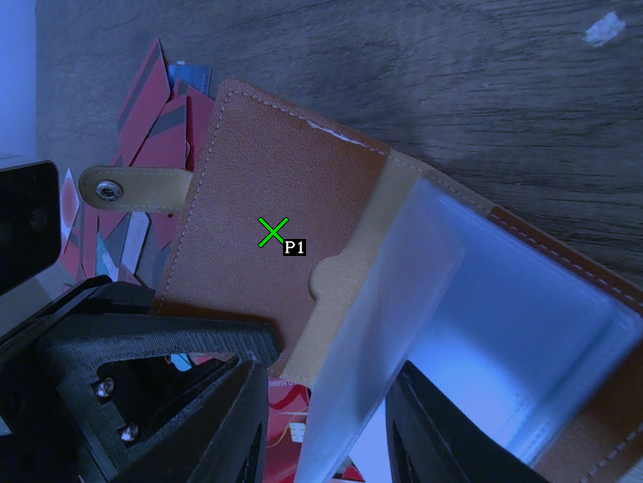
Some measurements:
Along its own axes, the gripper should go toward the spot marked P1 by 1.9 centimeters left and 1.6 centimeters up.
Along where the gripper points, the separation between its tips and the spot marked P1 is 5.4 centimeters.
